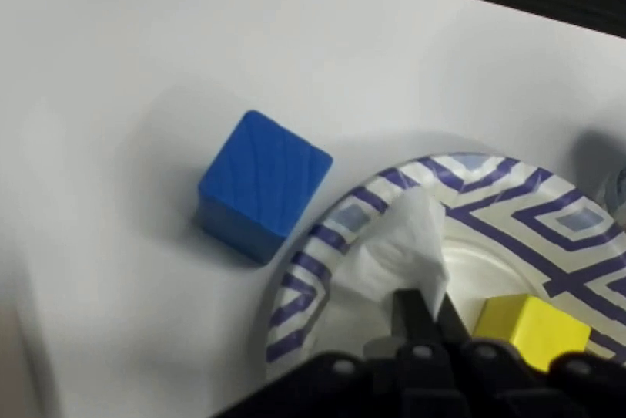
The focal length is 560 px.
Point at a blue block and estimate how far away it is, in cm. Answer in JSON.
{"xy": [266, 173], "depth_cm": 16.6}
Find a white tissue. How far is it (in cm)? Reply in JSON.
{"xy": [392, 261], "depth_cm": 17.7}
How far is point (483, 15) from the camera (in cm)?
26.0
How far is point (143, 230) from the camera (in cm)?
22.2
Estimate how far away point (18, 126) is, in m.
0.22
